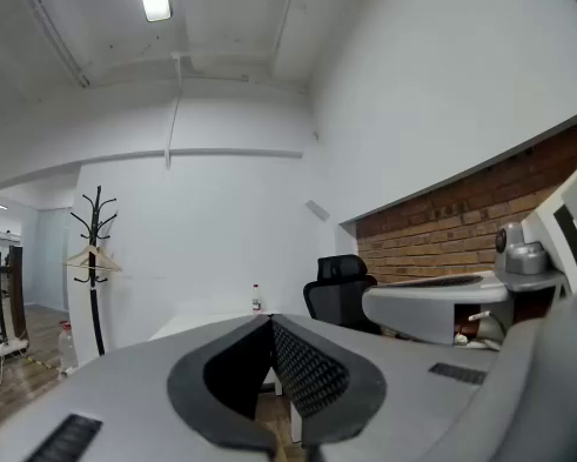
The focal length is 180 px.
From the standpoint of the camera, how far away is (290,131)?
5.634ft

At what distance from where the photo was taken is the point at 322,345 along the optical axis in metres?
0.069

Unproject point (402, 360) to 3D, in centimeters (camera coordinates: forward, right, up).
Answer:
(5.2, 4.2, -4.7)

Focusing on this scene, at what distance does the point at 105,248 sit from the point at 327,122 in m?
2.425

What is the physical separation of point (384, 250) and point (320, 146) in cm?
117.4

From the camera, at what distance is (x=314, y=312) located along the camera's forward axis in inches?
42.01

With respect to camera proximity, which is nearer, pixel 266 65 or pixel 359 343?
pixel 359 343

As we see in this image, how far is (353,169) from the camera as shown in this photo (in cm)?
129.7

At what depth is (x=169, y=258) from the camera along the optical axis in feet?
4.180

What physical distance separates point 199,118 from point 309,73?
1.455 metres

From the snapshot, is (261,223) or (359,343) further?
(261,223)

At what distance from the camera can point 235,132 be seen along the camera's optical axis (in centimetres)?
155.3

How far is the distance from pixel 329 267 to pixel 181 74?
2.577 meters

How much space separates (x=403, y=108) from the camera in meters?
0.789

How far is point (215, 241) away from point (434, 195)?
154.9 centimetres

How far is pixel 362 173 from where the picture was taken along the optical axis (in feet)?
3.969

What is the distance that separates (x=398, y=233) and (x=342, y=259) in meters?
0.419

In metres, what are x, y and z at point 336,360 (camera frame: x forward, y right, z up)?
(0.057, 0.019, -0.048)

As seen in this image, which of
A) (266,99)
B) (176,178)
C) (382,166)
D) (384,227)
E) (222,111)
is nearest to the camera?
(382,166)

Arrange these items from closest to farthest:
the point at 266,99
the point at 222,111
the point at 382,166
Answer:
the point at 382,166 < the point at 222,111 < the point at 266,99

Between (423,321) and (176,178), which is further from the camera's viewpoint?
(176,178)

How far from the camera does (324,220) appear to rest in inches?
65.15

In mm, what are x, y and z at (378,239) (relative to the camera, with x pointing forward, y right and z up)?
(1283, 683, -66)
